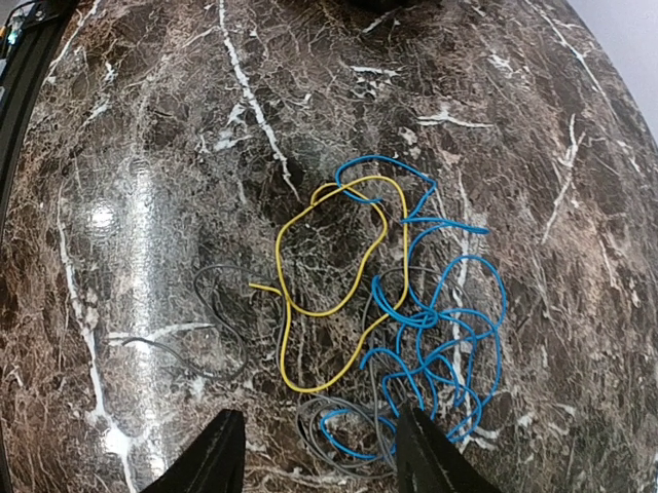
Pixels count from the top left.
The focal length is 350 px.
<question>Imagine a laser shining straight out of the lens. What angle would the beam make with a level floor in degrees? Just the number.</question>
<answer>72</answer>
